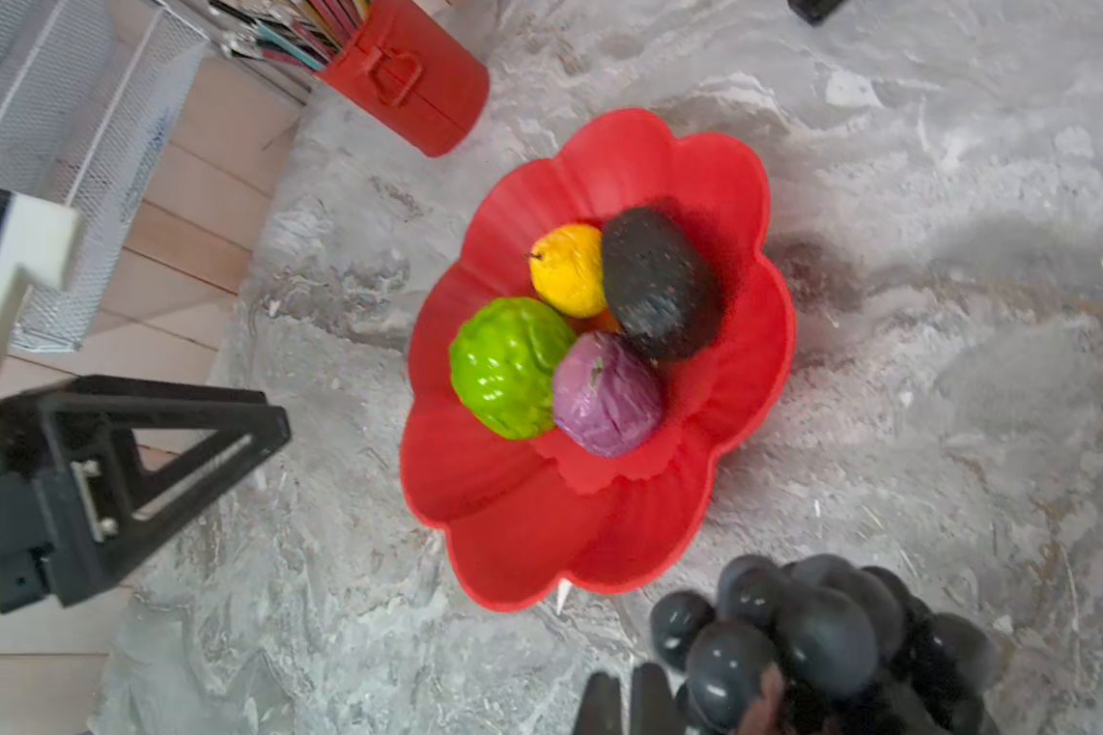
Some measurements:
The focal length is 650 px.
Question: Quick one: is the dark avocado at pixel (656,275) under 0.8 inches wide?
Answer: No.

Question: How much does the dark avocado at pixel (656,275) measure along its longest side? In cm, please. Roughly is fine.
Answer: 8 centimeters.

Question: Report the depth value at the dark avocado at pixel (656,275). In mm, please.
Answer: 309 millimeters.

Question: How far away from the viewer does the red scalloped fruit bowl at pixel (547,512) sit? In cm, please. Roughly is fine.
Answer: 35 centimeters.

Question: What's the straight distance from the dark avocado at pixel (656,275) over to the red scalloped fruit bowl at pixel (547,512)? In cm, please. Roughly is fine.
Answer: 14 centimeters.

